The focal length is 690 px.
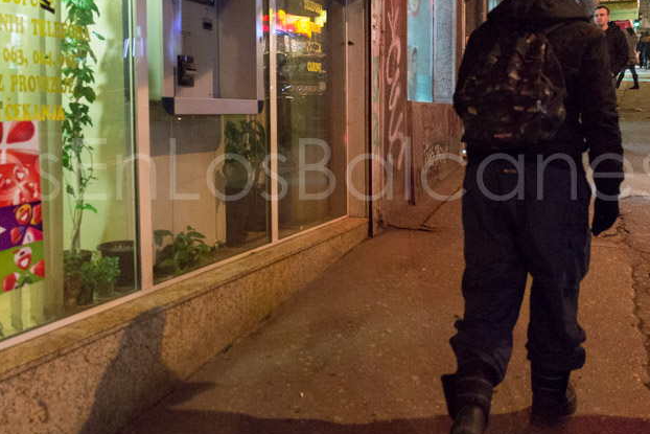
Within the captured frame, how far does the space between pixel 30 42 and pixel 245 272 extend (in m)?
1.98

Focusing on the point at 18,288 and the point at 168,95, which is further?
the point at 168,95

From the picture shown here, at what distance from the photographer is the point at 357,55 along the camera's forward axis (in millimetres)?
6493

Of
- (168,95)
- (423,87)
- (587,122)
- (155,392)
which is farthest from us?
(423,87)

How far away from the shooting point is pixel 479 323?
309cm

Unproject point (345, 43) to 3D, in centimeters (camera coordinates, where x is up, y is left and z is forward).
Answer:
(163, -19, 647)

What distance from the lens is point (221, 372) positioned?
4017mm

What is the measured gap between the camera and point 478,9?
39.3ft

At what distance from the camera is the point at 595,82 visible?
9.84 feet

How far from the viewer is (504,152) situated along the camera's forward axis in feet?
9.85

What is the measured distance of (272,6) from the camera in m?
5.27

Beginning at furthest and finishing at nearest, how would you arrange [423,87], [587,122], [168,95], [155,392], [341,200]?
[423,87] > [341,200] > [168,95] > [155,392] > [587,122]

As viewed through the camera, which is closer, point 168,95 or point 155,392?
point 155,392

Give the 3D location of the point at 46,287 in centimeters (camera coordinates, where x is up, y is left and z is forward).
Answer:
(-35, 139, 338)

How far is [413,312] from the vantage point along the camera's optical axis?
4.86m

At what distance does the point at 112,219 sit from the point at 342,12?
3507 millimetres

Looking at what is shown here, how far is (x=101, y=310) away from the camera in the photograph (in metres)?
3.57

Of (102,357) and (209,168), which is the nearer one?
(102,357)

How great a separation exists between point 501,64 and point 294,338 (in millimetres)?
2261

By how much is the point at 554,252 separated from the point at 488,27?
3.38ft

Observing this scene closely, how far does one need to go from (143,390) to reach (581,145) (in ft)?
7.90

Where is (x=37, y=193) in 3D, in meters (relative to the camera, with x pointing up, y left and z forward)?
(0.11, 1.41, 3.27)

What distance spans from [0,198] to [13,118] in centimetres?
38
